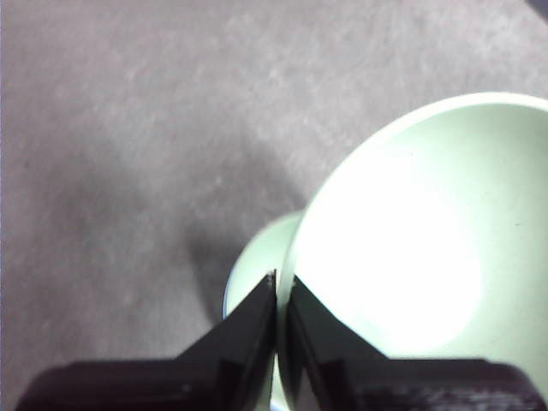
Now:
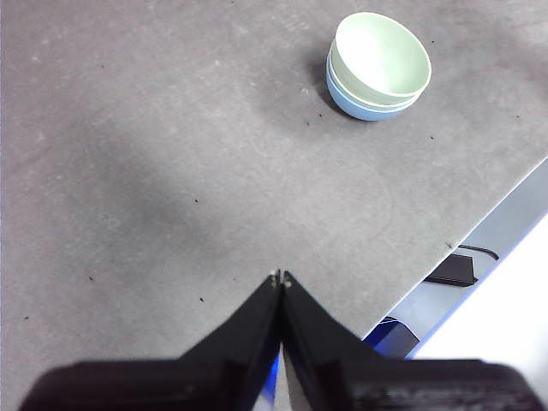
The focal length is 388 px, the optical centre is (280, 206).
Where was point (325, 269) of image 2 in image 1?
out of view
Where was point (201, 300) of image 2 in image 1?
out of view
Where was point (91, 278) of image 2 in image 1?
out of view
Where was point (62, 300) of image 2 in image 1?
out of view
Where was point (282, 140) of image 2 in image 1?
hidden
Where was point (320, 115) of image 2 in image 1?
hidden
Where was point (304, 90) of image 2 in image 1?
hidden
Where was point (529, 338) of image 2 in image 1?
out of view
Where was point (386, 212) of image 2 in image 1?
out of view
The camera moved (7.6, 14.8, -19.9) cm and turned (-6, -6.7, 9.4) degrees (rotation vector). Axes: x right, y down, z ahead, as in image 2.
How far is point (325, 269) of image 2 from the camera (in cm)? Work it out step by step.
In image 1: out of view, so can't triangulate
Depth by eye: about 47.6 cm
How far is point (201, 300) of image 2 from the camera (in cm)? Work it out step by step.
In image 1: out of view, so can't triangulate
Depth by eye: about 44.4 cm
